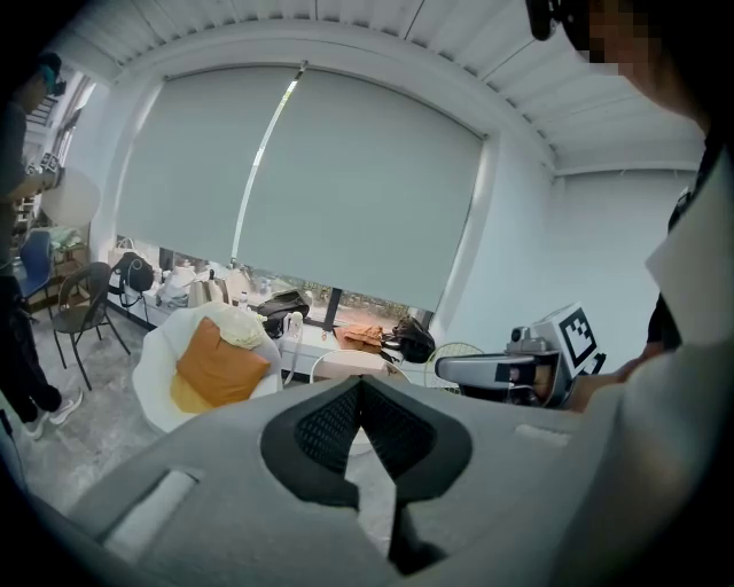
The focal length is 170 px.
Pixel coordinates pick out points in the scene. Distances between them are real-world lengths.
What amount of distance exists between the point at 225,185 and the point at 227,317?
97.9 cm

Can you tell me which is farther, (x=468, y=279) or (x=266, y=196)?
(x=468, y=279)

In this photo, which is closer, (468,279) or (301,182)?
(301,182)

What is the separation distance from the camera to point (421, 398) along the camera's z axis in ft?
0.218

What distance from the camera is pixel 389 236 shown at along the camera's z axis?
1.286m

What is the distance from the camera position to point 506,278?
3.735 feet

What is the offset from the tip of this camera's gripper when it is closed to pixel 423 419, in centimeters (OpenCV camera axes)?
(1.4, -0.6, -5.7)

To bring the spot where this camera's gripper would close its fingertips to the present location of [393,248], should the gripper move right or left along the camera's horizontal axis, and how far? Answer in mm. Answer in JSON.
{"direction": "right", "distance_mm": 221}

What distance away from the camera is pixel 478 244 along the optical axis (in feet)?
3.935

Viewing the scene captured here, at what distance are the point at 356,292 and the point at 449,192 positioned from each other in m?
1.160

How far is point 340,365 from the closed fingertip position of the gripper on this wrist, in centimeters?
111.1

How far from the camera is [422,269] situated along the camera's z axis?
1399 mm

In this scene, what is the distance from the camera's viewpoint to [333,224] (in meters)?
1.198

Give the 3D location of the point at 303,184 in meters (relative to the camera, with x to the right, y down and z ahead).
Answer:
(-0.437, -0.760, 1.091)

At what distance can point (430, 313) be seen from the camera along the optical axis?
63.22 inches

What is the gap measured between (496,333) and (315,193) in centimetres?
179.1

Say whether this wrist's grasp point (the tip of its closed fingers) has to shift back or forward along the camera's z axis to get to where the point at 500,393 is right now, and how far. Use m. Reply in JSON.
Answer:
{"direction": "forward", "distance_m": 0.046}

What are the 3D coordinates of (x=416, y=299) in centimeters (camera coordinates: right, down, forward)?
(45.3, 8.5, 145.8)

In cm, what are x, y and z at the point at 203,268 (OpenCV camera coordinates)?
(-165.3, -21.8, 139.9)

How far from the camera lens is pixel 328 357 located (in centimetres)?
107.9

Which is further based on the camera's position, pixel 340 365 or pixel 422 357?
pixel 422 357

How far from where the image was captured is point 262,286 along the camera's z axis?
1.574 meters

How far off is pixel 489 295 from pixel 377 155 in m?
1.383

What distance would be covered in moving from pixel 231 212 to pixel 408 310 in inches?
73.41

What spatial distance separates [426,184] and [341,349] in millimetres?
1461
